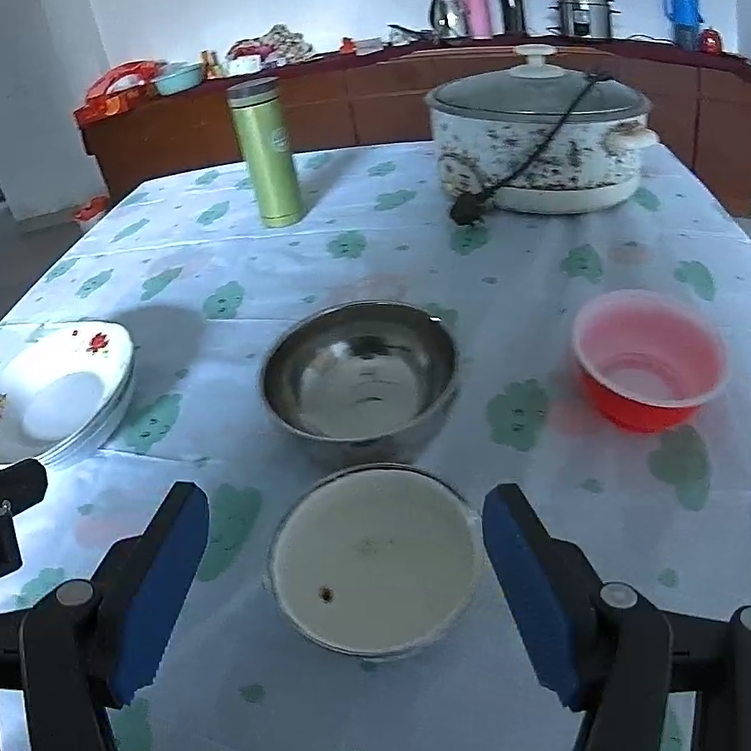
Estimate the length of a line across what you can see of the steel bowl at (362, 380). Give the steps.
Physical size ≈ 12.4 cm
Edges: (262, 395), (457, 372)
Size in pixels = √((457 - 262)² + (395 - 372)²) = 196 px
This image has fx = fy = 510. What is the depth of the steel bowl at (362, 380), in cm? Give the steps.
Depth = focal length × physical size / size in pixels = 510 × 12.4 / 196 = 32.3 cm
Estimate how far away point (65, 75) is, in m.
2.712
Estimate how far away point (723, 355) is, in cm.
27.8
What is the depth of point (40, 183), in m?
3.369
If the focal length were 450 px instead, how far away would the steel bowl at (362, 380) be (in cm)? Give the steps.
Depth = focal length × physical size / size in pixels = 450 × 12.4 / 196 = 28.5 cm
